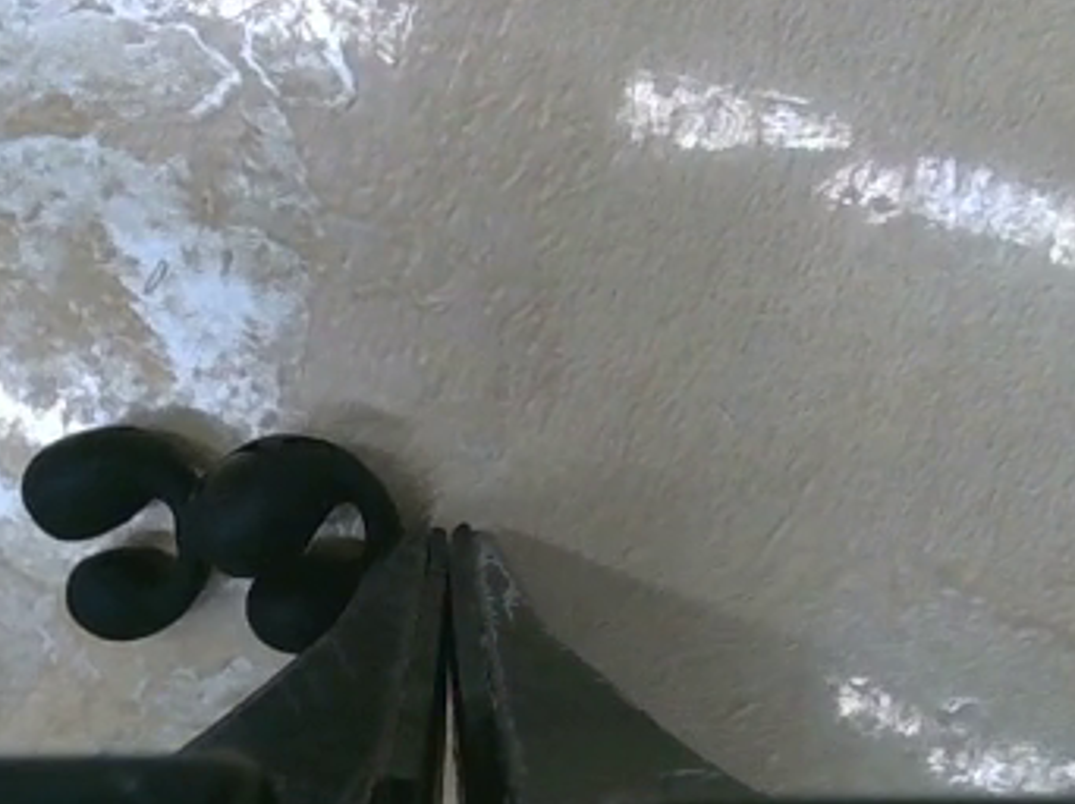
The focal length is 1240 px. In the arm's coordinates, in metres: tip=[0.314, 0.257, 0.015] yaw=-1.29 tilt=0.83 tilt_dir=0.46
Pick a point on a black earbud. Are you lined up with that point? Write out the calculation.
Black earbud: at (89, 482)
Where the gripper would land if it went straight down: (452, 552)
Gap right in the image: about -0.043 m
Gap up in the image: about 0.009 m
Image right, in the arm's axes = (cos(yaw), sin(yaw)) = (cos(-1.29), sin(-1.29)) = (0.277, -0.961)
Image up, in the arm's axes = (-sin(yaw), cos(yaw)) = (0.961, 0.277)
Move = gap right * image right + gap up * image up = -0.043 * (0.277, -0.961) + 0.009 * (0.961, 0.277) = (-0.003, 0.044) m
Target = tip + move = (0.314, 0.257) + (-0.003, 0.044) = (0.311, 0.301) m
Length of the move = sqrt((-0.003)^2 + 0.044^2) = 0.044 m
Lined up (within 0.02 m)? 0.044 >= 0.02, so no
